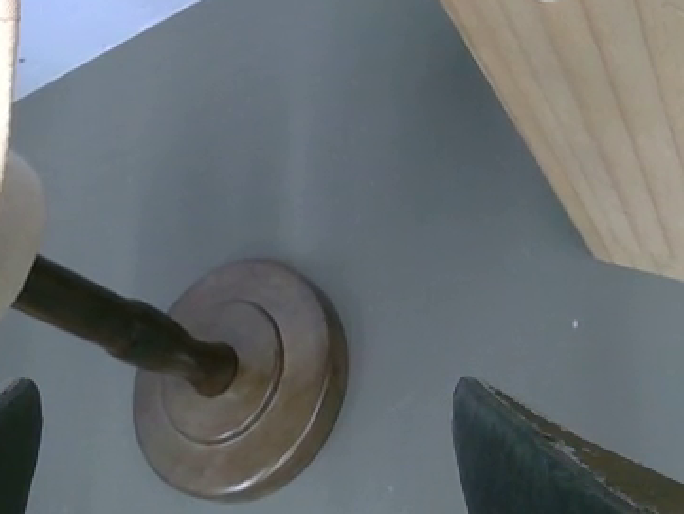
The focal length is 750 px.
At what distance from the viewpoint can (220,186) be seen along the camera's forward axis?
0.555 m

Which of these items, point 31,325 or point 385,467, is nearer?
point 385,467

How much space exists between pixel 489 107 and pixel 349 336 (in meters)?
0.161

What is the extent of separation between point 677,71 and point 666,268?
162mm

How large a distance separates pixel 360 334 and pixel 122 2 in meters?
0.422

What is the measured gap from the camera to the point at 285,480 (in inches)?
16.56

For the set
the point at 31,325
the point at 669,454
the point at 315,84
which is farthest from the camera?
the point at 31,325

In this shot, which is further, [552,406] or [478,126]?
[478,126]

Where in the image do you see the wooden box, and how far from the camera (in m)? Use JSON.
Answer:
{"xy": [643, 19], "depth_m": 0.205}

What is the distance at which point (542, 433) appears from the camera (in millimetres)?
114

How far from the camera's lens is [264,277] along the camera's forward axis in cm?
46.8

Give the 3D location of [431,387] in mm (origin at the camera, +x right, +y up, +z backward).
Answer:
(47, -71, -405)

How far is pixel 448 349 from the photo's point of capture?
1.342 ft

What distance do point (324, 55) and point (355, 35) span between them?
2.6cm

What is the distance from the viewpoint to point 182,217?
0.563 meters

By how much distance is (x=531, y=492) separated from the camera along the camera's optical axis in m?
0.109

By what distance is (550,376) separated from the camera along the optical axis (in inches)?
14.82

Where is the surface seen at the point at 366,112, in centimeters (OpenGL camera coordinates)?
(1.5, 9.7, -51.1)

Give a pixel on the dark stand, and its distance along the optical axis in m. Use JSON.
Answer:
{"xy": [235, 382], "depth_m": 0.440}
